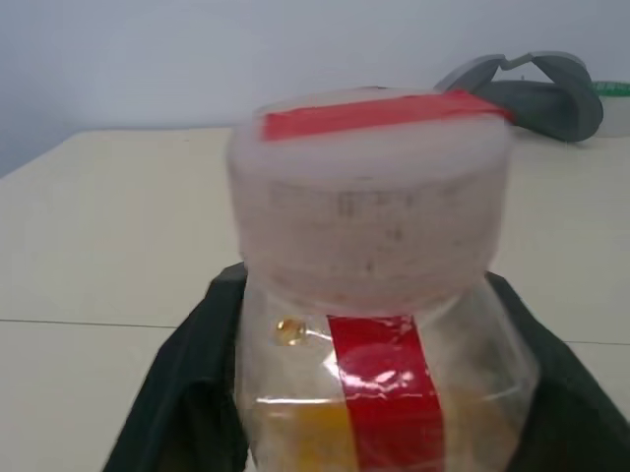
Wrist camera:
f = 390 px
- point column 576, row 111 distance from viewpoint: 410 mm
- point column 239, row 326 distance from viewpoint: 69 mm
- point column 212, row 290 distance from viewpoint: 76 mm
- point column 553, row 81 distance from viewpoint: 399 mm
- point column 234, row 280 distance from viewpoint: 77 mm
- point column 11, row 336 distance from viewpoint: 254 mm
